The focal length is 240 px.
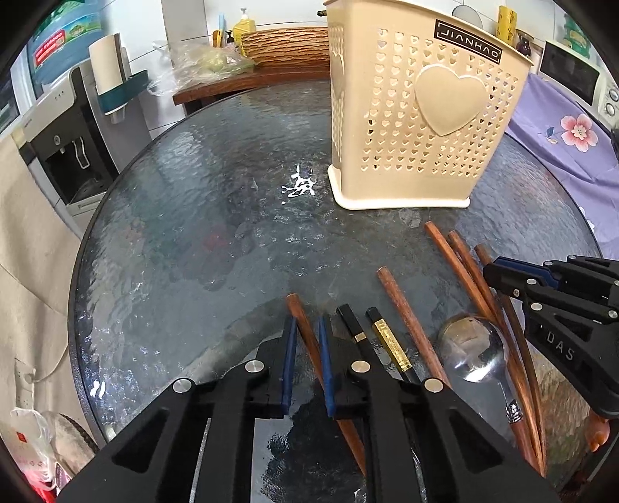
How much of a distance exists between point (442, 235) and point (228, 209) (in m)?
0.177

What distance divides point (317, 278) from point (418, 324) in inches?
2.70

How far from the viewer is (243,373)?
74 millimetres

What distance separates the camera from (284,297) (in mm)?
142

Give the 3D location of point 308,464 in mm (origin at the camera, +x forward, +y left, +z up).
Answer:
(88, 0, -104)

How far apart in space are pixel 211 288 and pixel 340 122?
138 mm

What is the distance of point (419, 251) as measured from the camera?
0.159 meters

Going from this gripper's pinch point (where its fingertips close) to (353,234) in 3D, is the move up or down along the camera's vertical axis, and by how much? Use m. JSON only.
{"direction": "up", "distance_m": 0.054}

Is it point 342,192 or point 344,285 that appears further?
point 342,192

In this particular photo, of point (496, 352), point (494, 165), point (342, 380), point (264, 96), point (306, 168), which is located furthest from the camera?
point (264, 96)

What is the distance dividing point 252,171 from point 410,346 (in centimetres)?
20.3

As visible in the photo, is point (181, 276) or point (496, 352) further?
point (181, 276)

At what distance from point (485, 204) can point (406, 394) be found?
22.2 centimetres

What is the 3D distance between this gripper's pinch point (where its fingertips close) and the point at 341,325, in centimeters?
1.8

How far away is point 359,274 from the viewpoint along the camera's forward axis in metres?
0.151

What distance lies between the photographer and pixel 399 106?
110 millimetres

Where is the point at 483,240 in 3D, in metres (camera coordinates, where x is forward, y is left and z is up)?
(0.165, -0.150, 0.017)

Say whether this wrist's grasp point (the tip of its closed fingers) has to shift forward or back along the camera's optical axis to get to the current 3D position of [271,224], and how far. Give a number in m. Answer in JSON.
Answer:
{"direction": "forward", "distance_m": 0.045}

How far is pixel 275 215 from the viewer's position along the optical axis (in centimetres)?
18.2

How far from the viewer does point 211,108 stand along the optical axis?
1.155 feet

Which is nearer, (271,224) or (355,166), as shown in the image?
(355,166)

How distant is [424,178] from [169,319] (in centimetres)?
21.0

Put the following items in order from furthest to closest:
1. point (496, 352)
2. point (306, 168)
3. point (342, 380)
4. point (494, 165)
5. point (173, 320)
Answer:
point (494, 165)
point (306, 168)
point (173, 320)
point (496, 352)
point (342, 380)

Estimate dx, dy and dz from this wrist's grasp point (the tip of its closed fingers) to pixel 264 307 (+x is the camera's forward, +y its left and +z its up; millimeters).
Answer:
(8, 27, 6)

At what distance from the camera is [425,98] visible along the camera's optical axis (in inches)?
4.03

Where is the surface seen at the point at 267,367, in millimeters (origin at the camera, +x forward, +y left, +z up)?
(78, 15, -38)

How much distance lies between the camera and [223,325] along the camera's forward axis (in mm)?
132
